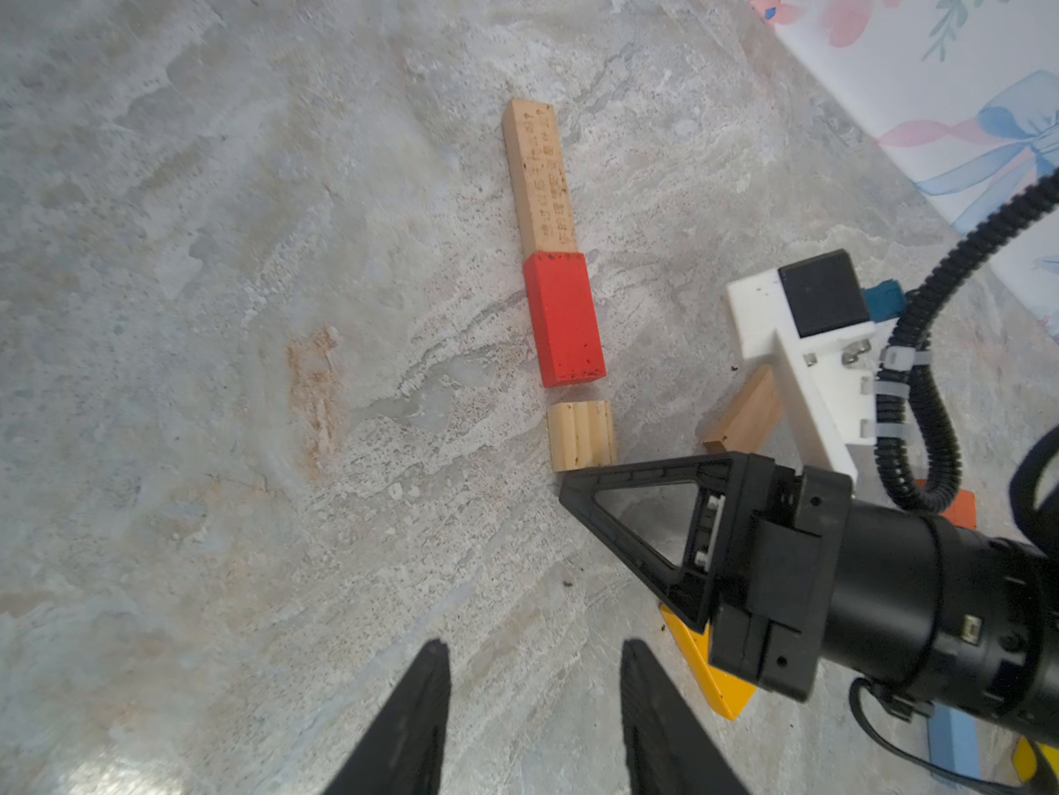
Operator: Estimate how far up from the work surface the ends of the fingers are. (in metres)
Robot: 0.100m
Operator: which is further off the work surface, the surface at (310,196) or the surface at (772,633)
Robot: the surface at (772,633)
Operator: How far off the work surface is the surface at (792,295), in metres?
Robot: 0.086m
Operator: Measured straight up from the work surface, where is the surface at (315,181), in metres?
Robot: 0.000m
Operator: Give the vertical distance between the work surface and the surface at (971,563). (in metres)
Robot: 0.117m
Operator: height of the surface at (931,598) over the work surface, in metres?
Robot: 0.111m
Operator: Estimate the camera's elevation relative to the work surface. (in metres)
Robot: 0.193m
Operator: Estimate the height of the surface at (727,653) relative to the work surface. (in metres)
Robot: 0.081m
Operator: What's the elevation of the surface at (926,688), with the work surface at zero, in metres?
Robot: 0.107m
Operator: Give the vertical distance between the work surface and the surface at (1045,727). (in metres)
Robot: 0.126m
